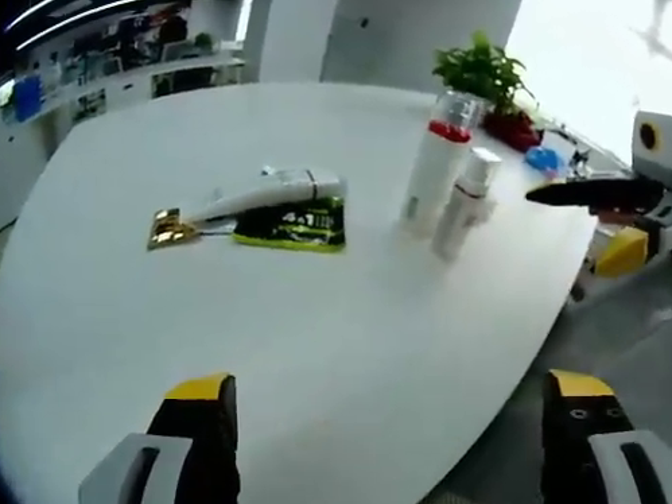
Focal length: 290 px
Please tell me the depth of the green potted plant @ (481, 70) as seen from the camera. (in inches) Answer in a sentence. The distance between the lens and the green potted plant @ (481, 70) is 30.2 inches.
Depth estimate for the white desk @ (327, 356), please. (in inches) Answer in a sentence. Along the camera's viewing axis, the white desk @ (327, 356) is 7.7 inches out.
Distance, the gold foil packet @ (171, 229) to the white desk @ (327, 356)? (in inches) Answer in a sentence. distance from the gold foil packet @ (171, 229) to the white desk @ (327, 356) is roughly 8.3 inches
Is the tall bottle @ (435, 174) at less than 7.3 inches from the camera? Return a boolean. false
